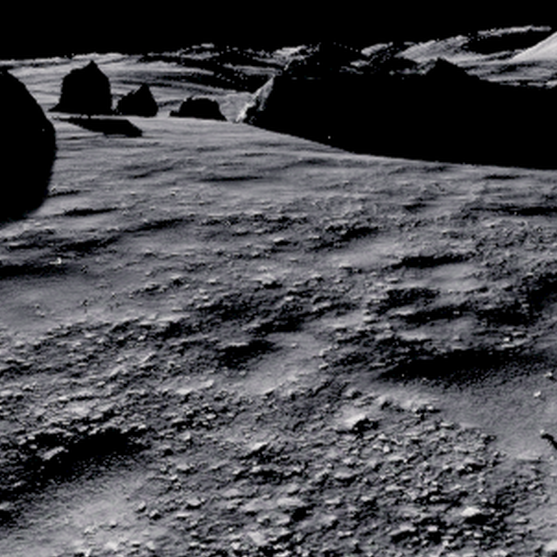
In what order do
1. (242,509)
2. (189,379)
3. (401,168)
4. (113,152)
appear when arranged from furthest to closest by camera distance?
1. (113,152)
2. (401,168)
3. (189,379)
4. (242,509)

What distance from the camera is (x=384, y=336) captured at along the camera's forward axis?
4128 millimetres

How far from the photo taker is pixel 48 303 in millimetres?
4851

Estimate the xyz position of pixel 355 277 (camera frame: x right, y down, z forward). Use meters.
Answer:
(0.66, 0.03, 5.22)

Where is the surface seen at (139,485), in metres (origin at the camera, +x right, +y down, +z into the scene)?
(-0.67, 1.00, 2.70)

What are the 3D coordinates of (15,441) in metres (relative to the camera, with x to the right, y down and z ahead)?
(-1.42, 0.89, 3.07)

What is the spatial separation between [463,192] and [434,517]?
20.5 ft

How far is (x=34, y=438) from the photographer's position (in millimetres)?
3102

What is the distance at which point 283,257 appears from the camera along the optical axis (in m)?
5.72

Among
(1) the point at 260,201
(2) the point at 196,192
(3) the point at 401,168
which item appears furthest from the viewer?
(3) the point at 401,168

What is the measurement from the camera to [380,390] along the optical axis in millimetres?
3464

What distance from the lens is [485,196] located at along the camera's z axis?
25.8 feet

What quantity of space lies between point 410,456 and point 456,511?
42 centimetres

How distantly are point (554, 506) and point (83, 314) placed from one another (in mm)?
3562

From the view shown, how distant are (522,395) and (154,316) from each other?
270 cm

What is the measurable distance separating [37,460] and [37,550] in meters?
0.66

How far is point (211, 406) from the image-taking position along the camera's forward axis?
3.34m

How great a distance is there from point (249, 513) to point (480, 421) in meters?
1.41

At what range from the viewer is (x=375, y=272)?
5.33 meters

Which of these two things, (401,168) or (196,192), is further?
(401,168)

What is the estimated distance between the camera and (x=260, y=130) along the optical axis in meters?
16.4

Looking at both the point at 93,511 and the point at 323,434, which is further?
the point at 323,434

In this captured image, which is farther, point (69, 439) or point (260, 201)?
point (260, 201)
